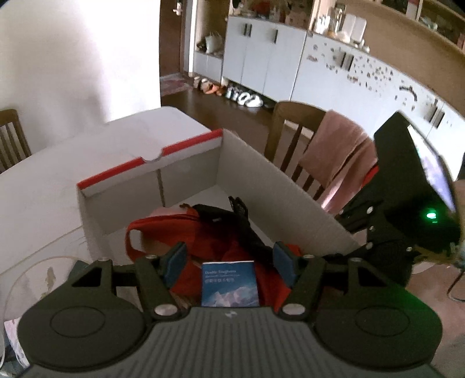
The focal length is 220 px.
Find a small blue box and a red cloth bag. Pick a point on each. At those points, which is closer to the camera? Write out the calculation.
Small blue box: at (229, 283), depth ≈ 18.5 cm
Red cloth bag: at (162, 229), depth ≈ 21.6 cm
Depths: 18.5 < 21.6
Closer to the camera: small blue box
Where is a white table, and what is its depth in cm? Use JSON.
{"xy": [43, 189], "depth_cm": 31.0}
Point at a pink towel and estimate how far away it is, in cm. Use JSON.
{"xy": [340, 154], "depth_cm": 54.9}
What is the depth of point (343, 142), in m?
0.533
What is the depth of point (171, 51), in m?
2.435
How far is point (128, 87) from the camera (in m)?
1.035
